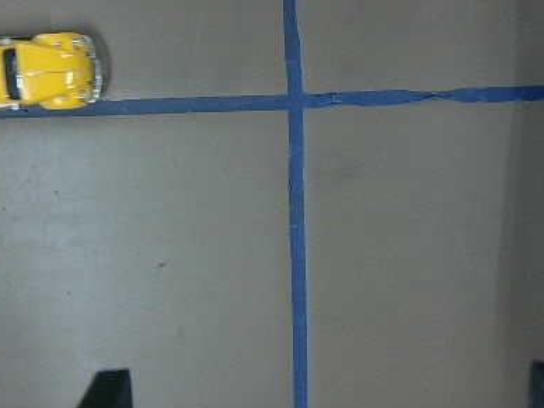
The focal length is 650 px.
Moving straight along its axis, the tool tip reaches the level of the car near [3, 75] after 247 millimetres.
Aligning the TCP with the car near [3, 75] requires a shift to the left.
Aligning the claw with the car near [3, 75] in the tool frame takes 182 millimetres to the left and 79 millimetres up.
